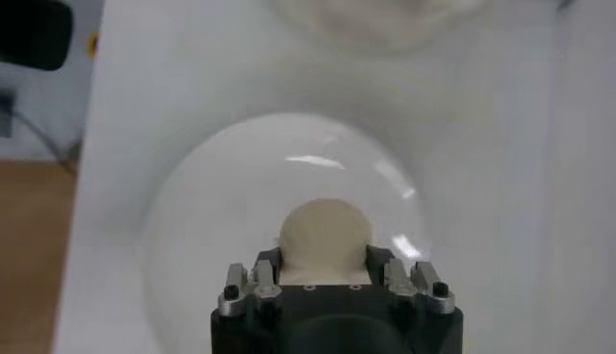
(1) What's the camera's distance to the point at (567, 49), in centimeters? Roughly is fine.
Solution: ~47 centimeters
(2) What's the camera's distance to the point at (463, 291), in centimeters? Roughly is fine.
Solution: ~42 centimeters
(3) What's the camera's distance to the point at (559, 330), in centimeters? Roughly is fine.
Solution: ~46 centimeters
